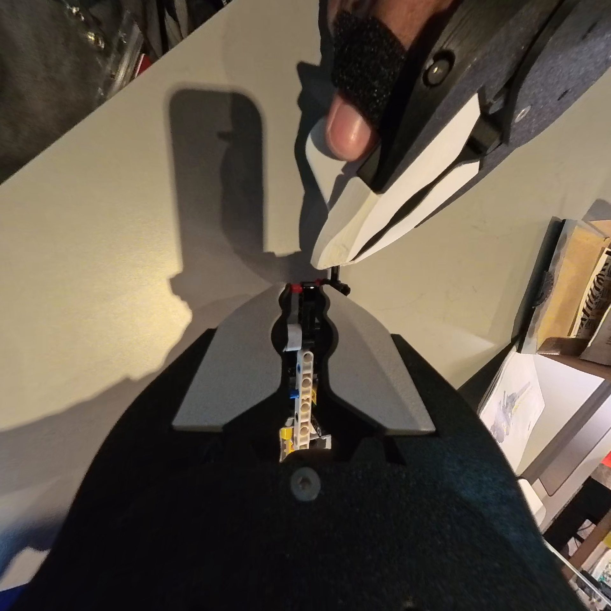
[request] The point at (246, 338) — depth?
[reply] Approximately 0.091 metres.
[request] Quick one: depth of the point at (513, 18)?
[reply] Approximately 0.065 metres.
[request] What's farther from the viewpoint: the point at (591, 263) or the point at (145, 292)?
[reply] The point at (591, 263).
[request] what is distance of the point at (18, 17) to the camera
[reply] Approximately 0.127 metres.
[request] What's the range from the camera to the point at (128, 404)?
[reply] Approximately 0.159 metres.
[request] At what distance from the camera does the point at (146, 289) appear?
[reply] Approximately 0.147 metres.
[request] distance from the point at (146, 289) to the point at (18, 17)?
[reply] Approximately 0.144 metres.
